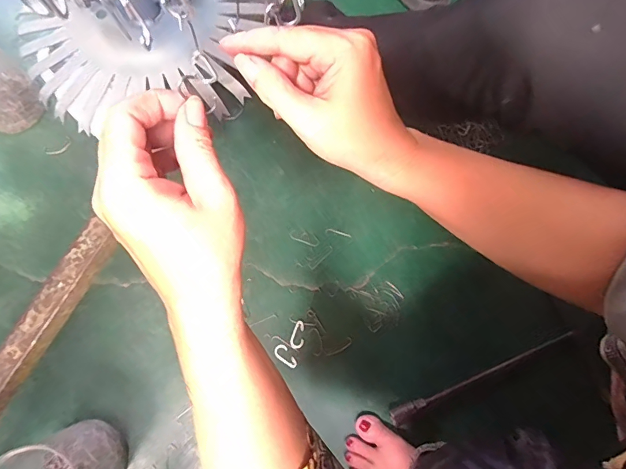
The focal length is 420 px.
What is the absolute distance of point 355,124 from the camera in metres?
0.246

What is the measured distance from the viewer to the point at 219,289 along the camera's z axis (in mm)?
220

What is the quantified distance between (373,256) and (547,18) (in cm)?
39.7

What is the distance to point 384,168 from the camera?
0.265m

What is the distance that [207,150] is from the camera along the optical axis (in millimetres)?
221

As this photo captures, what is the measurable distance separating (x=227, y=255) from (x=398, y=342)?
1.418 feet

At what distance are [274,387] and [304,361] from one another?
1.066 ft

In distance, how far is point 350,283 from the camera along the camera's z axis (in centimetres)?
60.9

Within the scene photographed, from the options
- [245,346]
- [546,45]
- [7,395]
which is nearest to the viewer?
[245,346]

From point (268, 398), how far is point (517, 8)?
0.292m

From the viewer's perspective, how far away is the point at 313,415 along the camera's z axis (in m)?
0.576

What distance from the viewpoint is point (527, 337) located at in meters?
0.568

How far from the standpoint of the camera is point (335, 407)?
58.0 cm

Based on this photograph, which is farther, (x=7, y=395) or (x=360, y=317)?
(x=360, y=317)

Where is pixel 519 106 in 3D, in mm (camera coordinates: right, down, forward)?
(148, -92, 304)

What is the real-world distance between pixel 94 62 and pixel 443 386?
1.775 feet

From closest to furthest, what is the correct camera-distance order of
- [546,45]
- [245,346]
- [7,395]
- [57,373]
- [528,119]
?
[245,346]
[546,45]
[528,119]
[7,395]
[57,373]

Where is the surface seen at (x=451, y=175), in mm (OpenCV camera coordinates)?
(89, -38, 271)

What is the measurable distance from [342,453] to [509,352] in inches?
10.31

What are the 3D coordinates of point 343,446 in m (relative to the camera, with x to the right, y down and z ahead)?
(0.041, 0.283, 0.565)

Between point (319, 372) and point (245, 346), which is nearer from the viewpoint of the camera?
point (245, 346)

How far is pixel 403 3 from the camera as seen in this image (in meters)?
0.694

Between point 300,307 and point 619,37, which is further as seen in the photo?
point 300,307
